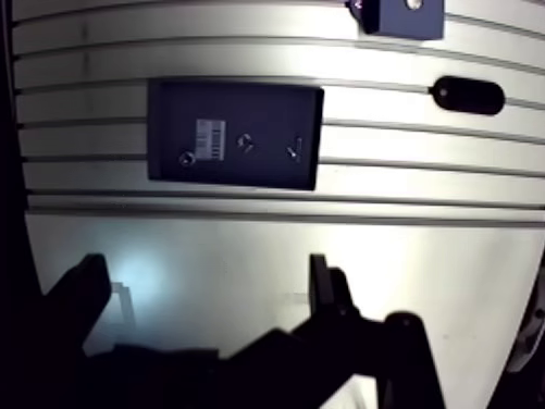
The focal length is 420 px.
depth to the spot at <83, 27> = 47.1 cm
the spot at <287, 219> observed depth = 54.6 cm
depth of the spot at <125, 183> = 54.2 cm
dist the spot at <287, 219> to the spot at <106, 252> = 26.3 cm
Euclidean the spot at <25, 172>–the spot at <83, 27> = 22.8 cm
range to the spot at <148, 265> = 56.9 cm
